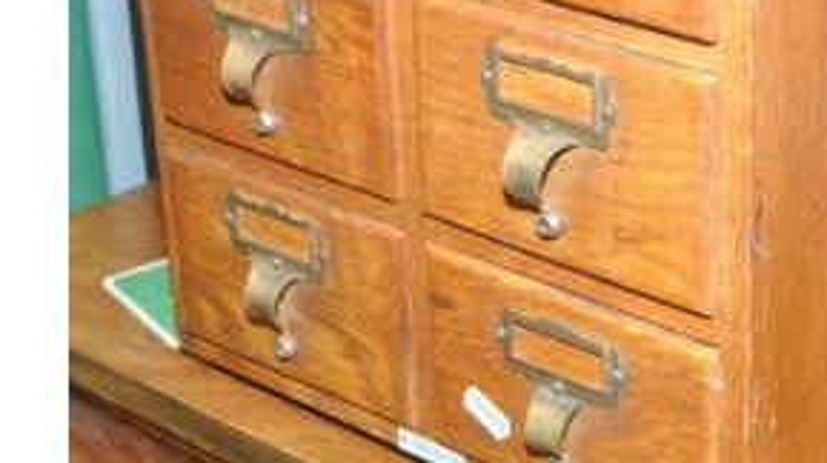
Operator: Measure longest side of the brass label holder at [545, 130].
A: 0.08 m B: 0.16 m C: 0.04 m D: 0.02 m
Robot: A
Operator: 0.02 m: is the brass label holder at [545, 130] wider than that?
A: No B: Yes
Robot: B
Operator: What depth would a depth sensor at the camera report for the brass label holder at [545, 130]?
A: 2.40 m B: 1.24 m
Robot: B
